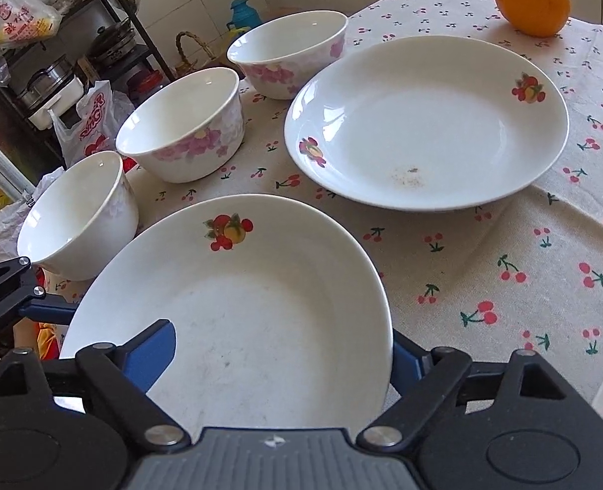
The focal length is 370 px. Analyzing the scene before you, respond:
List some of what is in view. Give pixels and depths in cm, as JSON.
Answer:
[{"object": "white fruit-printed ceramic plate", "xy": [267, 299], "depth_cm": 17.0}]

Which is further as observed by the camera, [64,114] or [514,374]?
[64,114]

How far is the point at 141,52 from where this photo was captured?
1.213 metres

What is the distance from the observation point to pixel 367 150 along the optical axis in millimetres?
239

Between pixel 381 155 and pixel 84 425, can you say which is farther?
pixel 381 155

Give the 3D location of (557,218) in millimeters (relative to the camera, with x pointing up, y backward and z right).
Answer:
(14, -169, 142)

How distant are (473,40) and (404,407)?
27.1cm

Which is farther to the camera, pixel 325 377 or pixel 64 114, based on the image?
pixel 64 114

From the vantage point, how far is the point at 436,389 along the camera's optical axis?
0.245ft

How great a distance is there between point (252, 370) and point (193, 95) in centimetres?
24.9

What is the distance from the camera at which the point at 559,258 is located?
0.158 metres

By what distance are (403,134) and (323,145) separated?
56mm

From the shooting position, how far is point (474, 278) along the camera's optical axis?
0.169 meters

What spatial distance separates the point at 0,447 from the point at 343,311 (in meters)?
0.125

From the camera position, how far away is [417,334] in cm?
16.3

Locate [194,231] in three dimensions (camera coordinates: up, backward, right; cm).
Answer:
(0.7, -19.1, -5.7)

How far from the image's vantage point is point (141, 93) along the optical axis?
1.320m

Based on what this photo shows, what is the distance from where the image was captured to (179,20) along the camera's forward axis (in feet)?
4.796
